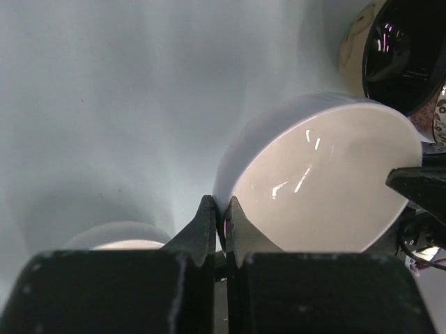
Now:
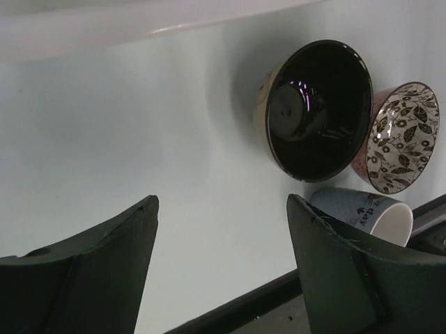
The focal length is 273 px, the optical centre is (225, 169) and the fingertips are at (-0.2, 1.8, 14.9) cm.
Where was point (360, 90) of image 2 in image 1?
out of view
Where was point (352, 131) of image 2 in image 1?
[427, 74]
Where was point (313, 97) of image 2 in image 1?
[397, 39]
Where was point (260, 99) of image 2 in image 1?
[356, 31]
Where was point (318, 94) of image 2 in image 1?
[406, 35]
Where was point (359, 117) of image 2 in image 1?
[438, 55]
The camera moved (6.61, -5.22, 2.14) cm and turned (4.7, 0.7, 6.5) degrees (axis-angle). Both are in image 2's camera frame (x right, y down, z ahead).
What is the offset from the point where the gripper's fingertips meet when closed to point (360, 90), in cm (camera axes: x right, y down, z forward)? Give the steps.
In image 1: out of view, so can't triangulate
Depth by eye ~ 23.7 cm
Right of the camera ~ 11.9 cm
Down from the camera ~ -6.9 cm
Offset = (right, down, depth) - fingertips = (11.9, -6.9, 23.7) - (-0.2, 1.8, 14.9) = (12.1, -8.7, 8.8) cm
Between the fingers? no
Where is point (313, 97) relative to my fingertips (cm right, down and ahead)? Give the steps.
In image 1: (397, 39)
Lens distortion: small
With the camera's turn undone = (397, 39) rotated by (-4.7, -0.7, -6.5) degrees = (372, 49)
Disparity in x = 372 - 313 = 59 px
Pixels from centre = 372 - 225 = 147 px
Depth = (focal length * move right - pixels from centre * move ahead) / disparity = (273 * 6.61 - 147 * 2.14) / 59 = (1804.53 - 314.58) / 59 = 1489.95 / 59 = 25.3 cm
Right of the camera = (x - centre x) * depth / focal length = (313 - 225) * 25.3 / 273 = 8.2 cm
Down from the camera = (y - centre y) * depth / focal length = (97 - 169) * 25.3 / 273 = -6.7 cm
Offset = (right, down, depth) - fingertips = (8.2, -6.7, 25.3) - (-0.2, 1.8, 14.9) = (8.4, -8.5, 10.4) cm
Between the fingers? no
